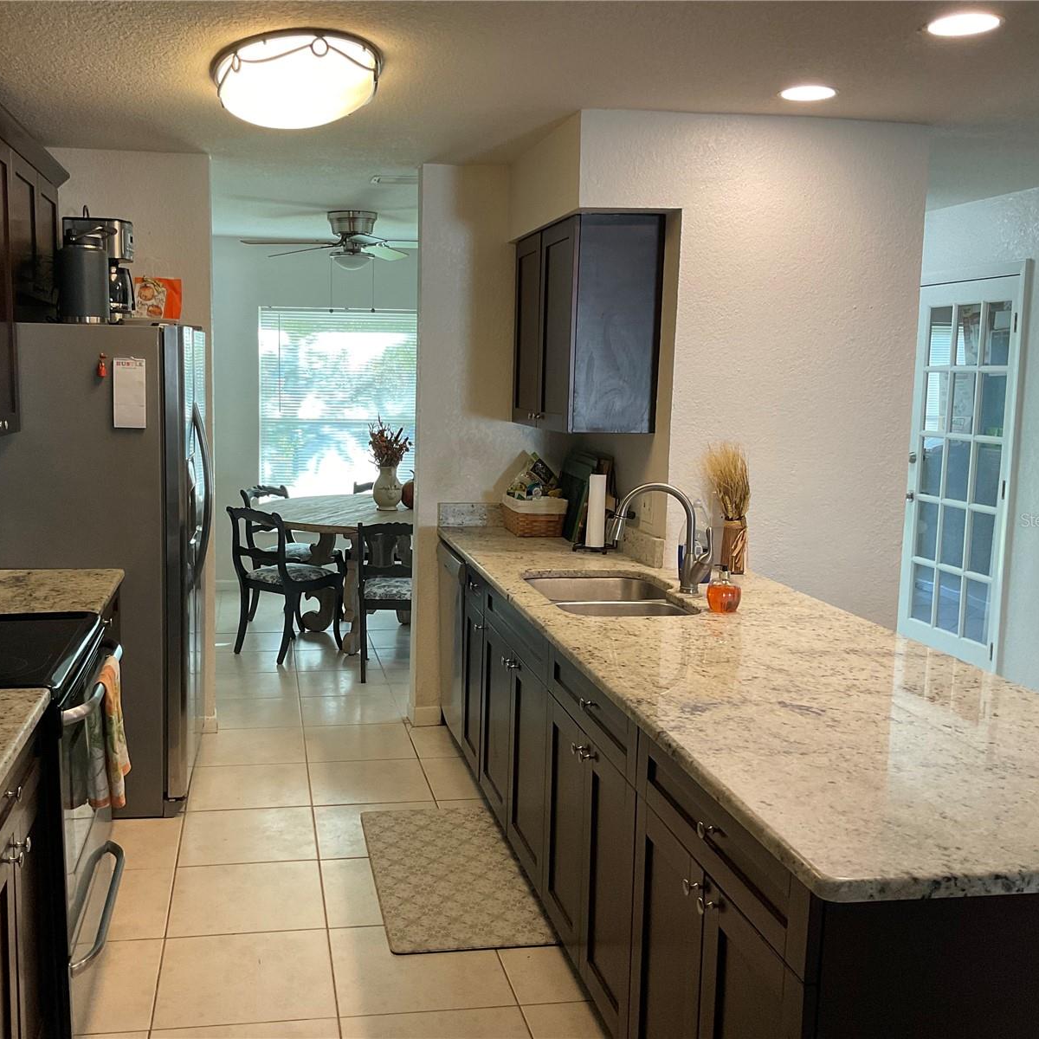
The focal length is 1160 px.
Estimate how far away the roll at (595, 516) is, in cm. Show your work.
Opposite edges: (599, 474), (594, 549)
True span ~ 29.2 cm
Apparent span = sqrt((599 - 594)**2 + (549 - 474)**2) = 75 px
Depth = focal length * true span / apparent span = 1160 * 29.2 / 75 = 451.6 cm
